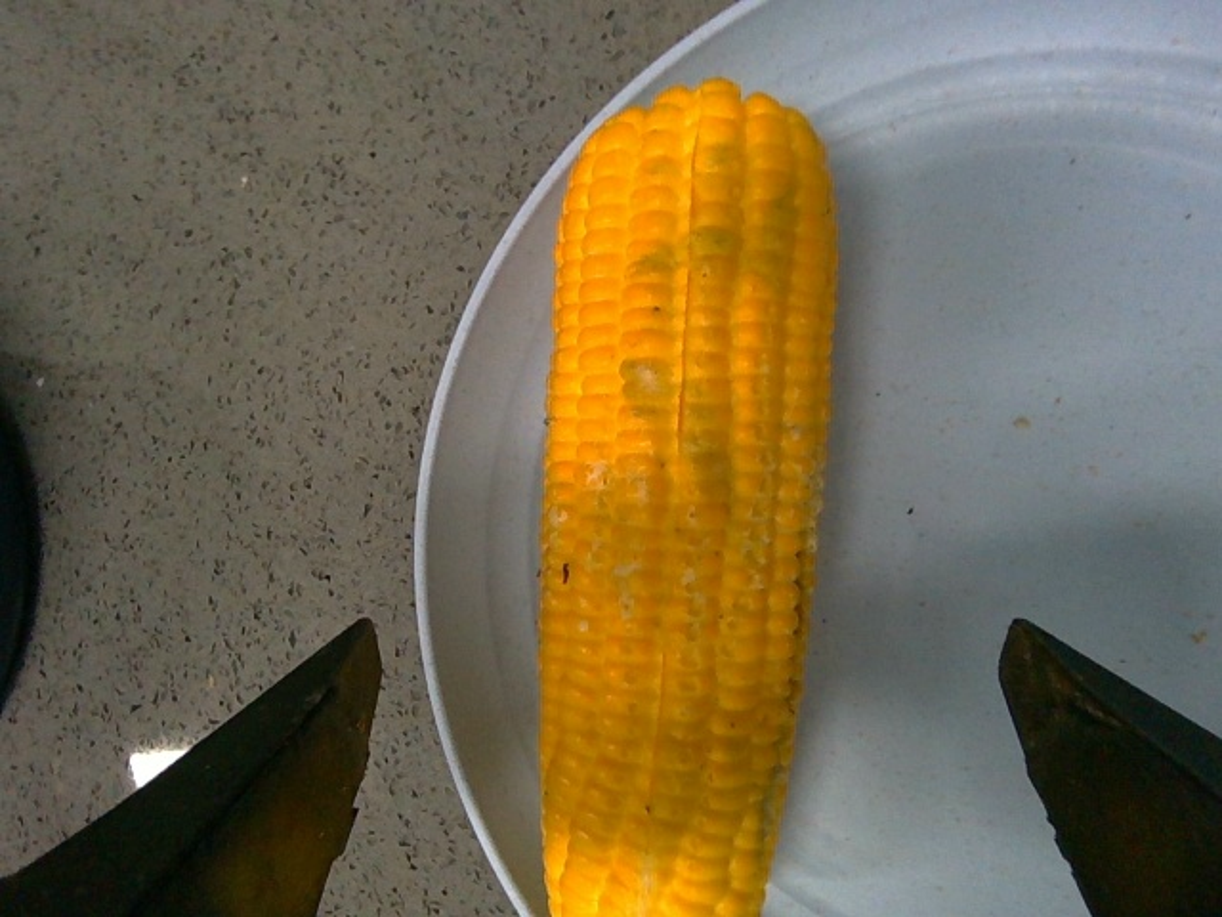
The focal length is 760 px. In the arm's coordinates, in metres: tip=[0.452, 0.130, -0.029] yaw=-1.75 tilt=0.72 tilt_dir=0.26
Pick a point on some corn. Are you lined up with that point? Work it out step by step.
Corn: pixel (690, 381)
Spot straight below the gripper: (701, 627)
Offset right in the image ≈ -0.001 m
Offset up in the image ≈ 0.037 m
Image right, in the arm's axes = (cos(yaw), sin(yaw)) = (cos(-1.75), sin(-1.75)) = (-0.178, -0.984)
Image up, in the arm's axes = (-sin(yaw), cos(yaw)) = (0.984, -0.178)
Move = offset right × image right + offset up × image up = -0.001 × (-0.178, -0.984) + 0.037 × (0.984, -0.178) = (0.037, -0.006) m
Target = tip + move = (0.452, 0.130) + (0.037, -0.006) = (0.489, 0.124) m
Length of the move = √(0.037² + (-0.006)²) = 0.037 m
Lined up (within 0.02 m)? 0.037 ≥ 0.02, so no
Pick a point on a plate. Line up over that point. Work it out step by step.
Plate: pixel (1024, 467)
Spot straight below the gripper: (701, 627)
Offset right in the image ≈ 0.051 m
Offset up in the image ≈ 0.028 m
Image right, in the arm's axes = (cos(yaw), sin(yaw)) = (cos(-1.75), sin(-1.75)) = (-0.178, -0.984)
Image up, in the arm's axes = (-sin(yaw), cos(yaw)) = (0.984, -0.178)
Move = offset right × image right + offset up × image up = 0.051 × (-0.178, -0.984) + 0.028 × (0.984, -0.178) = (0.018, -0.055) m
Target = tip + move = (0.452, 0.130) + (0.018, -0.055) = (0.470, 0.075) m
Length of the move = √(0.018² + (-0.055)²) = 0.058 m
Lined up to begin with (within 0.02 m)? 0.058 ≥ 0.02, so no
